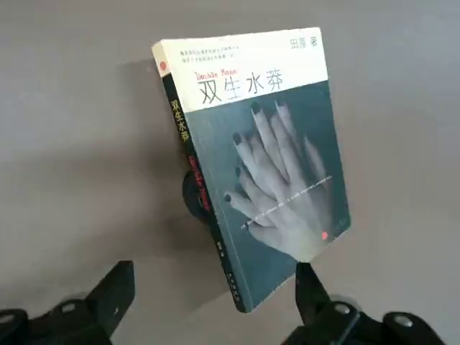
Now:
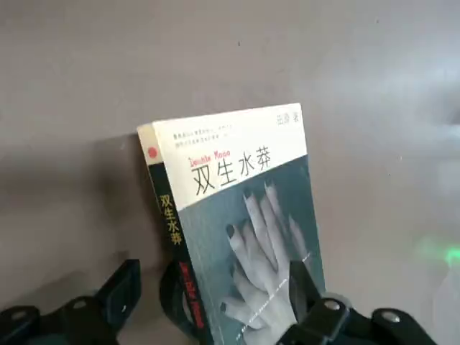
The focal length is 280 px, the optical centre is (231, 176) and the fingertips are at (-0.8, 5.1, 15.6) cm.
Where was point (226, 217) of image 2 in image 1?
[233, 126]
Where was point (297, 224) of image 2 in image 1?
[314, 148]
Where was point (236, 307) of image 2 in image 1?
[241, 203]
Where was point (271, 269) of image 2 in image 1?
[281, 181]
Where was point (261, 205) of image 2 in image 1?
[272, 122]
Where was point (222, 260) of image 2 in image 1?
[228, 161]
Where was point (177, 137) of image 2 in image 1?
[184, 54]
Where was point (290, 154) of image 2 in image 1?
[306, 78]
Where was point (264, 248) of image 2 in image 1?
[274, 160]
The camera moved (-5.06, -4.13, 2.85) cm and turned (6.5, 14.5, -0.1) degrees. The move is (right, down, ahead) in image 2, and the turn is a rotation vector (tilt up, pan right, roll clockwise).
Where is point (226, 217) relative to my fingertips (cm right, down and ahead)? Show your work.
In image 1: (233, 126)
Lens distortion: small
With the camera's turn undone = (233, 126) rotated by (-6.5, -14.5, 0.1) degrees = (161, 157)
Parallax in x = 161 - 226 = -65 px
Pixels from centre = 161 - 231 = -70 px
Depth = (focal length * move right - pixels from centre * move ahead) / parallax = (280 * (-5.06) - (-70) * 2.85) / (-65) = (-1416.8 - (-199.5)) / (-65) = -1217.3 / (-65) = 18.7 cm
Right of the camera = (x - centre x) * depth / focal length = (226 - 231) * 18.7 / 280 = -0.3 cm
Down from the camera = (y - centre y) * depth / focal length = (217 - 176) * 18.7 / 280 = 2.7 cm
From the fingertips = (right, down, depth) - fingertips = (-0.3, 2.7, 18.7) - (-0.8, 5.1, 15.6) = (0.5, -2.4, 3.1) cm
Between the fingers? no
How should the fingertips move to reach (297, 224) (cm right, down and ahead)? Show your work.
In image 1: (314, 148)
Lens distortion: small
With the camera's turn undone = (314, 148) rotated by (-6.5, -14.5, 0.1) degrees = (241, 181)
Parallax in x = 241 - 297 = -56 px
Pixels from centre = 241 - 231 = 10 px
Depth = (focal length * move right - pixels from centre * move ahead) / parallax = (280 * (-5.06) - 10 * 2.85) / (-56) = (-1416.8 - 28.5) / (-56) = -1445.3 / (-56) = 25.8 cm
Right of the camera = (x - centre x) * depth / focal length = (297 - 231) * 25.8 / 280 = 6.1 cm
Down from the camera = (y - centre y) * depth / focal length = (224 - 176) * 25.8 / 280 = 4.4 cm
From the fingertips = (right, down, depth) - fingertips = (6.1, 4.4, 25.8) - (-0.8, 5.1, 15.6) = (6.9, -0.7, 10.2) cm
Between the fingers? no
